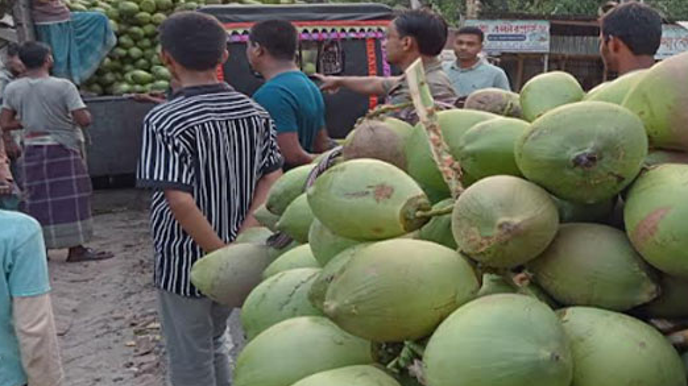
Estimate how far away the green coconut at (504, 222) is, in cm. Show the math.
Edges: (451, 222), (560, 222)
Real span ≈ 16.8 cm
Span in the image = 560 − 451 = 109 px
Focal length ≈ 740 px
Depth = focal length × real span / span in the image = 740 × 16.8 / 109 = 114.1 cm
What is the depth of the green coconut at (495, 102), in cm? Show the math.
Edges: (464, 100), (521, 111)
Real span ≈ 13.7 cm
Span in the image = √((521 − 464)² + (111 − 100)²) = 58 px
Depth = focal length × real span / span in the image = 740 × 13.7 / 58 = 174.8 cm
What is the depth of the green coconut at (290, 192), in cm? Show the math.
Edges: (267, 209), (313, 164)
Real span ≈ 16.4 cm
Span in the image = √((313 − 267)² + (209 − 164)²) = 64 px
Depth = focal length × real span / span in the image = 740 × 16.4 / 64 = 189.6 cm
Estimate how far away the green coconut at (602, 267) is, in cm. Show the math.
Edges: (528, 268), (659, 283)
Real span ≈ 20.2 cm
Span in the image = √((659 − 528)² + (283 − 268)²) = 132 px
Depth = focal length × real span / span in the image = 740 × 20.2 / 132 = 113.2 cm
